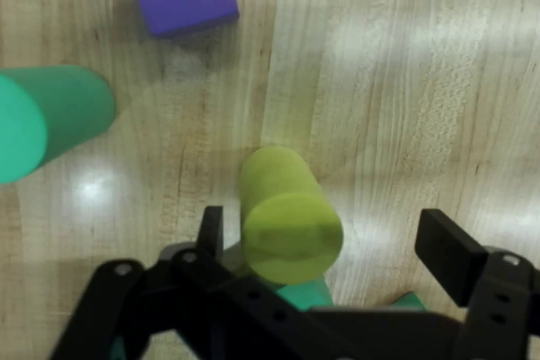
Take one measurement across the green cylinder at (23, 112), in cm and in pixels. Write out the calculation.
Actual size ≈ 3.8 cm
Endpoints: (21, 67), (27, 175)
Apparent size = √((27 − 21)² + (175 − 67)²) = 108 px
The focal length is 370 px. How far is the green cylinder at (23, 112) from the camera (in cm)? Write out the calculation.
Distance from the camera = focal length × actual size / apparent size = 370 × 3.8 / 108 = 13.0 cm
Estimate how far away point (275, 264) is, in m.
0.136
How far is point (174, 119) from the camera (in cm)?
19.7
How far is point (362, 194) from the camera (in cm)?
21.2
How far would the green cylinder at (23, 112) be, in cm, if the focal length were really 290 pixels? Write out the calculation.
Distance from the camera = focal length × actual size / apparent size = 290 × 3.8 / 108 = 10.2 cm
